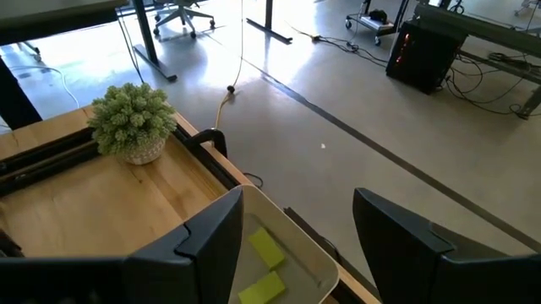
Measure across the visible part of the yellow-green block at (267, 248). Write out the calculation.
Real span ~ 6.1 cm
Edge pixels: (255, 232), (278, 264)
Span in the image = sqrt((278 - 255)**2 + (264 - 232)**2) = 39 px
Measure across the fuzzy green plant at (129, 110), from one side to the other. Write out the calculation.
Real span ~ 11.8 cm
Edge pixels: (122, 86), (140, 148)
Span in the image = sqrt((140 - 122)**2 + (148 - 86)**2) = 65 px
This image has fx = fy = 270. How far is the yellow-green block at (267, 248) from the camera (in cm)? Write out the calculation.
Depth = focal length * real span / span in the image = 270 * 6.1 / 39 = 42.2 cm
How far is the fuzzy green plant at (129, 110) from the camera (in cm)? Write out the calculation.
Depth = focal length * real span / span in the image = 270 * 11.8 / 65 = 49.0 cm
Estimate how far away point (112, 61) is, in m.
2.462
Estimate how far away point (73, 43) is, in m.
2.644
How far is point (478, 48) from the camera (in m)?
3.300
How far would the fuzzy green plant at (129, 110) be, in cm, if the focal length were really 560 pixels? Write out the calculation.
Depth = focal length * real span / span in the image = 560 * 11.8 / 65 = 101.7 cm
